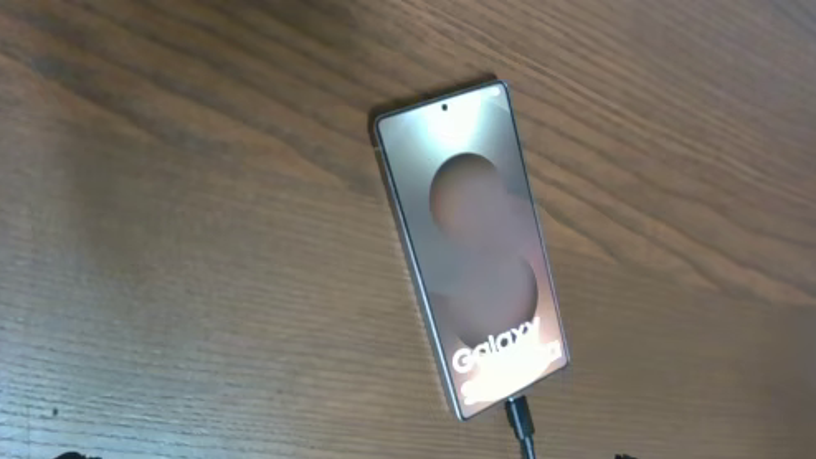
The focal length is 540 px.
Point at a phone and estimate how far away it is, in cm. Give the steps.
Position in the image: (450, 146)
Endpoints: (437, 97), (512, 395)
Span in the image = √((512 − 437)² + (395 − 97)²) = 307 px
True span ≈ 16.0 cm
Distance = focal length × true span ÷ span in the image = 540 × 16.0 ÷ 307 = 28.1 cm
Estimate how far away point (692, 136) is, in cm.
34.3
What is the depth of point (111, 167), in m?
0.210
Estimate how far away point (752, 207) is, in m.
0.376
